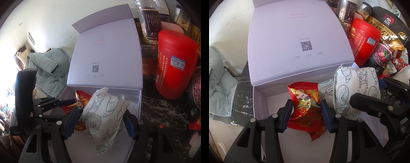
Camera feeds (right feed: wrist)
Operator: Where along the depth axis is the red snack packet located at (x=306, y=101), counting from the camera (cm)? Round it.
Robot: 10 centimeters.
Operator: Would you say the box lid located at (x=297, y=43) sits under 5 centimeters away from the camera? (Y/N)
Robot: N.
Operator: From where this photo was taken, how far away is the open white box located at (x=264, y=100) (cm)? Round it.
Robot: 14 centimeters.
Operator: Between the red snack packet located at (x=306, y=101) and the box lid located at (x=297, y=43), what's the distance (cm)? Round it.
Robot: 10 centimeters.
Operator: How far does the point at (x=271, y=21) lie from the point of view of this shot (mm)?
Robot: 115 millimeters.
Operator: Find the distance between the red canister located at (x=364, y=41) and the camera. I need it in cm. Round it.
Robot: 15 centimeters.
